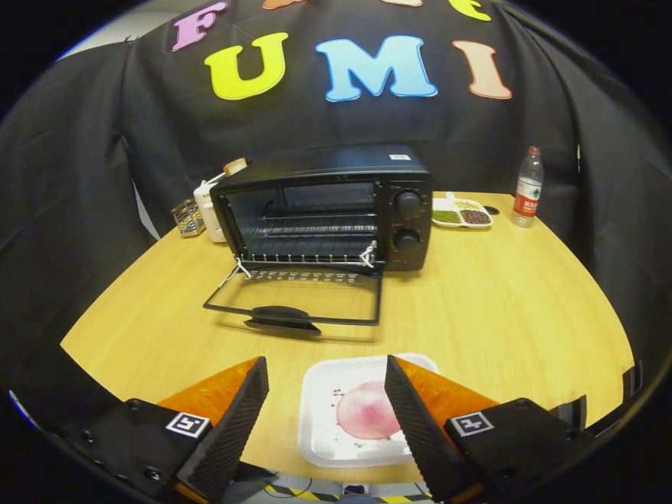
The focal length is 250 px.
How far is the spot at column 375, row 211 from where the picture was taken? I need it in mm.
I'd estimate 349 mm.

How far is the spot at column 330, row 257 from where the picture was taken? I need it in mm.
I'd estimate 398 mm.

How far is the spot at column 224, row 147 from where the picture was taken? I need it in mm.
I'd estimate 760 mm.

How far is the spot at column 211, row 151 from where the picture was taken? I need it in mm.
I'd estimate 771 mm.

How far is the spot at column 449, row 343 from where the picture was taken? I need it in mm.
I'd estimate 280 mm.

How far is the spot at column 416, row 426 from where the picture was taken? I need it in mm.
I'd estimate 75 mm.

